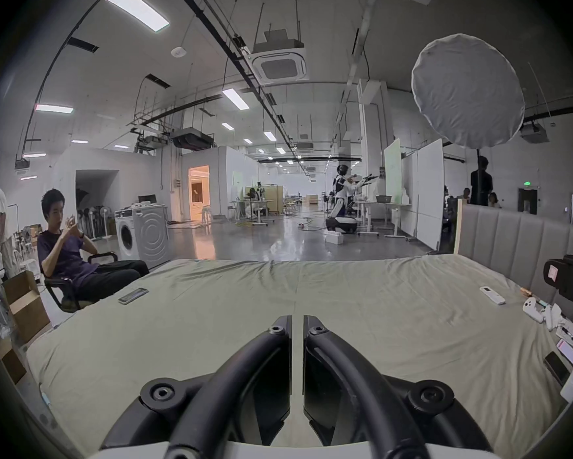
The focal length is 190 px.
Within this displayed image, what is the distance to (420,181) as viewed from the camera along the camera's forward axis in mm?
2781

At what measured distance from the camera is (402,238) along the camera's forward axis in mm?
3492

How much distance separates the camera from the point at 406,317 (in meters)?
0.467

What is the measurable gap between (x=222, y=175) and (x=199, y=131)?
1.946 meters

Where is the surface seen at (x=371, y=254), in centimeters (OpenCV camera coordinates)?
(126.3, 37.3, 258.0)

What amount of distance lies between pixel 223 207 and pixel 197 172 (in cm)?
195.7

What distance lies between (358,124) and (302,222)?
14.819 ft

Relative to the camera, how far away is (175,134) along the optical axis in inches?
217.23

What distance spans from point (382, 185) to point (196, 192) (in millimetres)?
6970

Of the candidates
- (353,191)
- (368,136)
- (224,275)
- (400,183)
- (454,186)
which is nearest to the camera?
(224,275)

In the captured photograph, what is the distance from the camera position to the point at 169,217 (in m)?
6.557

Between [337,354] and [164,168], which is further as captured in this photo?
[164,168]

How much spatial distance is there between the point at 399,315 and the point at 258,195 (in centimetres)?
651.6

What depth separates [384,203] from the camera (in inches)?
141.15

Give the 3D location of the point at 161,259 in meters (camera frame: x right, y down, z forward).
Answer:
(-1.806, 0.414, 2.316)

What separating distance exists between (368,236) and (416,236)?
1.028 m

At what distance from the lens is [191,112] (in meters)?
5.755

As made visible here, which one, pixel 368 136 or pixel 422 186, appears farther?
pixel 368 136

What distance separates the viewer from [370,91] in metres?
3.376

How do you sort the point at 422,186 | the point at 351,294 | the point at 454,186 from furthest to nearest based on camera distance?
the point at 454,186 → the point at 422,186 → the point at 351,294

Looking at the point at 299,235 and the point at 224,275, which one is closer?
the point at 224,275

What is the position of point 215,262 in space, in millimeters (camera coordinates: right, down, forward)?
(-431, 196, 1075)

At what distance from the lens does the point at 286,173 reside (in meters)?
7.163
